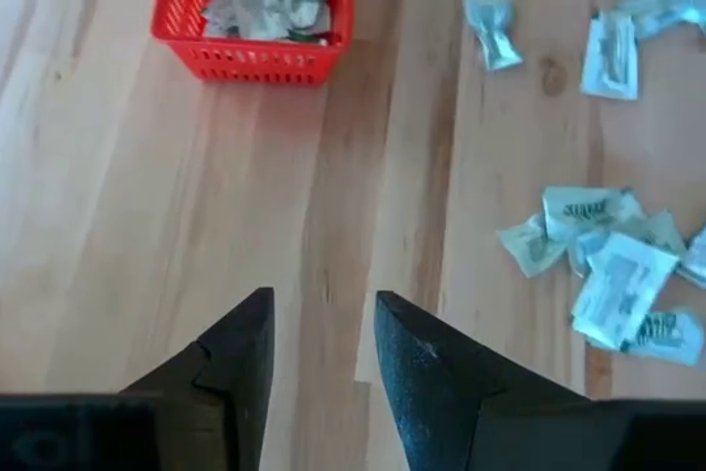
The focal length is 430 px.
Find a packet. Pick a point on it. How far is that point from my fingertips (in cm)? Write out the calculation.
Where the fingertips would meet: pixel (331, 313), depth ≈ 11.0 cm
Packet: pixel (633, 267), depth ≈ 24.2 cm
Forward = object depth − fingertip depth = 24.2 − 11.0 = 13.2 cm
Right of the fingertips ≈ 18.7 cm
Down from the fingertips ≈ -0.3 cm
Total distance = √(forward² + right² + down²) = √(13.2² + 18.7² + (-0.3)²) = 22.9 cm
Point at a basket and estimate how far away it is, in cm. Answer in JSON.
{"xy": [220, 59], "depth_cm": 25.6}
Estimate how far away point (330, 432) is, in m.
0.235
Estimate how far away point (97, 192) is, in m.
0.269
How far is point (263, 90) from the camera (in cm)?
28.6
